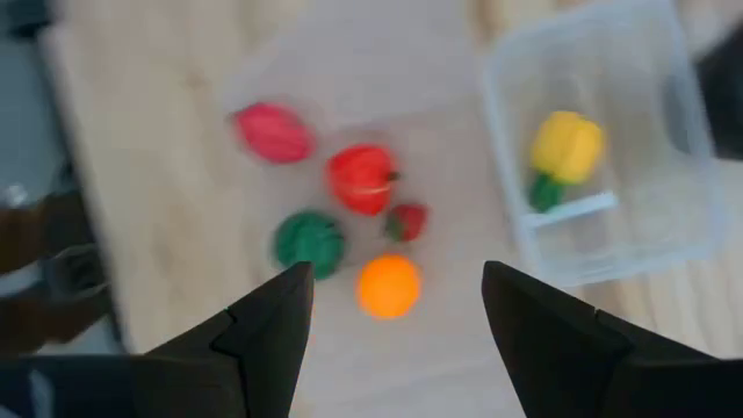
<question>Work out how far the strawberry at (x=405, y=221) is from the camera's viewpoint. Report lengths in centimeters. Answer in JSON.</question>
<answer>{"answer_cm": 31.8}</answer>
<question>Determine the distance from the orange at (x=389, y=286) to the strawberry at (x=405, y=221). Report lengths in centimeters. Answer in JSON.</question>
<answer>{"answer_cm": 5.6}</answer>
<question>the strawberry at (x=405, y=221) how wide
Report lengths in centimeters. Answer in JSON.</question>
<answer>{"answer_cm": 3.4}</answer>
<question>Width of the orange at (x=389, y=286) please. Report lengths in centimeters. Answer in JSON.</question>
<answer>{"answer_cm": 5.4}</answer>
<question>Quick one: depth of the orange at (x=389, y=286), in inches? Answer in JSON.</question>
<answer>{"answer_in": 12.1}</answer>
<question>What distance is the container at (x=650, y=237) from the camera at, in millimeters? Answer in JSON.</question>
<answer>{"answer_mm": 320}</answer>
